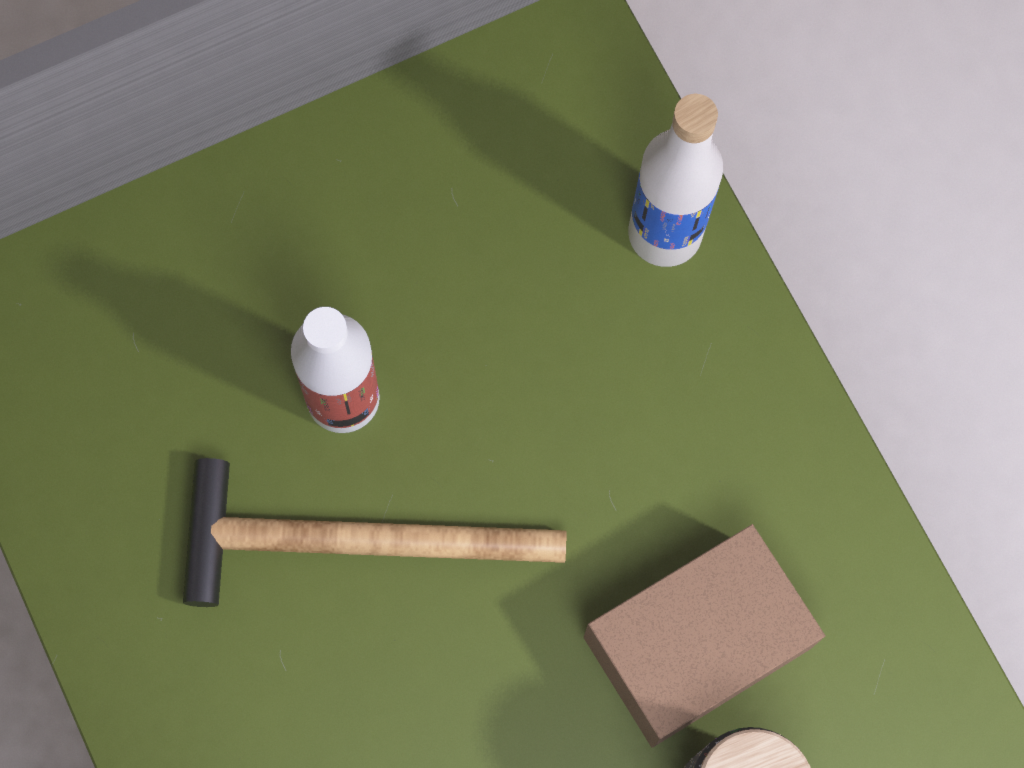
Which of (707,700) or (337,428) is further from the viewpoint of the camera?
(337,428)

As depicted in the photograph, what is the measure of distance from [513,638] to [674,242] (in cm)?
32.9

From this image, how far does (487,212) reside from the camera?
5.066ft

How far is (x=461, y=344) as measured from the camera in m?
1.513

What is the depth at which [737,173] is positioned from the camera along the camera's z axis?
221.3 centimetres

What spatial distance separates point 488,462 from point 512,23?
0.377m

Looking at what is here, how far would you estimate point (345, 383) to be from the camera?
1.370 metres

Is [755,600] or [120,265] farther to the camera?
[120,265]

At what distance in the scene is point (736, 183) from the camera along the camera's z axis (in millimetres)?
2210

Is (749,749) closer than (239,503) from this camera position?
Yes

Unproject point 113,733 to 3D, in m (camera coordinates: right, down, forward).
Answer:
(-0.297, 0.261, 1.425)

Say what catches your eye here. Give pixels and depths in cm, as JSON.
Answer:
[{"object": "bottle", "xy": [335, 370], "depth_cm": 135.6}, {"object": "hammer", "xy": [334, 537], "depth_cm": 144.2}]

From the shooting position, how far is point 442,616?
4.766ft

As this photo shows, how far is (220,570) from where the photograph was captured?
1445mm

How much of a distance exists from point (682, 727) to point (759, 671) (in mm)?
74

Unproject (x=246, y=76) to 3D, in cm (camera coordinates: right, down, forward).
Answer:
(-20.5, -23.8, 147.5)

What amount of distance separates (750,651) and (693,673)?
0.045 metres

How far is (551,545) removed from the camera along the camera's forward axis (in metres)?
1.443
